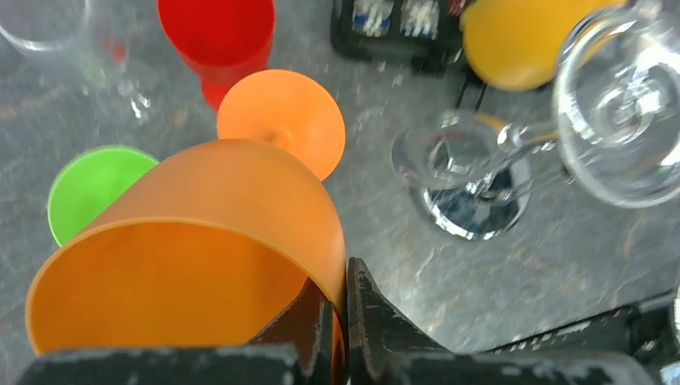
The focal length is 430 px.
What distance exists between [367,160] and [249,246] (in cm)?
32.4

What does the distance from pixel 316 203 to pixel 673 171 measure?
13.2 cm

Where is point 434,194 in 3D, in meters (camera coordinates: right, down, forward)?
(0.107, 0.003, 0.479)

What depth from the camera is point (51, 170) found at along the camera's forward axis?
435 mm

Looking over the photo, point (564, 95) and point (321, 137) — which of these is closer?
point (564, 95)

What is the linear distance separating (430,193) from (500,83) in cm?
17.9

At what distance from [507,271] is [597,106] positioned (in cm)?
38.7

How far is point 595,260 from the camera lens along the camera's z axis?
0.522 m

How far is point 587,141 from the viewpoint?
150 millimetres

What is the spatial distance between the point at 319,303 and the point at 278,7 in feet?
1.488

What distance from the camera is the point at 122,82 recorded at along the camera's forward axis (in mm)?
442

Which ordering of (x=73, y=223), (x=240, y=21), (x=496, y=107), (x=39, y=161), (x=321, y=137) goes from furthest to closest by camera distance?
(x=496, y=107), (x=39, y=161), (x=240, y=21), (x=73, y=223), (x=321, y=137)

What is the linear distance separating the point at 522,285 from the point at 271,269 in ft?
1.383

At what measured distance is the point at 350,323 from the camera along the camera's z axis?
89 millimetres

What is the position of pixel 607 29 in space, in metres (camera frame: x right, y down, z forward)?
(0.095, -0.058, 0.151)

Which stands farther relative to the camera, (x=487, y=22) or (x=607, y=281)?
(x=607, y=281)

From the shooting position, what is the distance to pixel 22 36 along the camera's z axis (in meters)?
0.289

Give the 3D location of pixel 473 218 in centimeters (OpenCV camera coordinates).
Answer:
(15.2, 3.0, 48.2)

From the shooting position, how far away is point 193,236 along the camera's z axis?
0.555 feet

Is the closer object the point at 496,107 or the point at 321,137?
the point at 321,137

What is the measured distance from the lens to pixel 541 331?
1.650 ft

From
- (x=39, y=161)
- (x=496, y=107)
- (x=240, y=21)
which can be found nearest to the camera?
(x=240, y=21)

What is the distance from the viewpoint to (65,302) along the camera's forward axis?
121 mm
